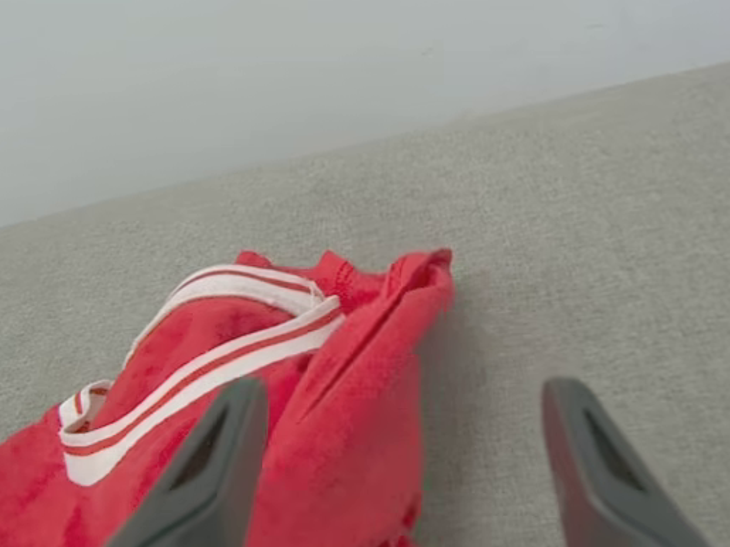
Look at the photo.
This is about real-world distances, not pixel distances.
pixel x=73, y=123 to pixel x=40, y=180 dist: 3.1 inches
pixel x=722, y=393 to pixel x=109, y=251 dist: 13.2 inches
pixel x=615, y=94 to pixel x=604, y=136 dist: 2.6 inches
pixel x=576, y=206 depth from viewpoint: 12.8 inches
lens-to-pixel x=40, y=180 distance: 28.0 inches
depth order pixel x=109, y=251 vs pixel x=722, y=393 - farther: Pixel x=109, y=251
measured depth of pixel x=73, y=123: 26.4 inches
